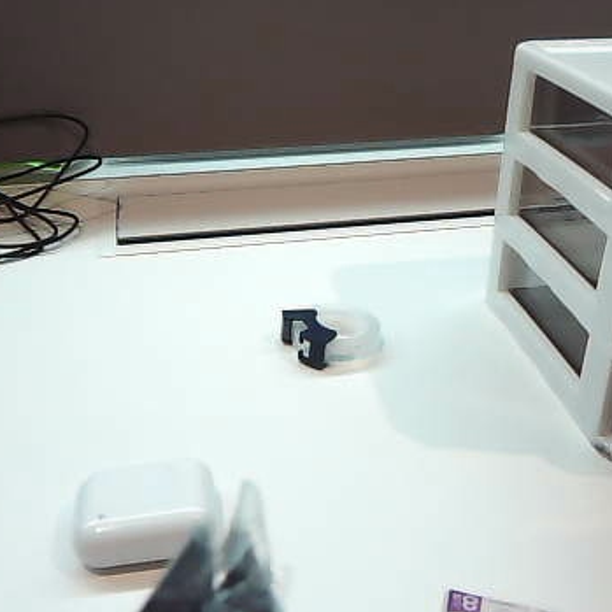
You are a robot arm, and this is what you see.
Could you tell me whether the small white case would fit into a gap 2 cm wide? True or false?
False.
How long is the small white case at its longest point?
About 5.5 cm.
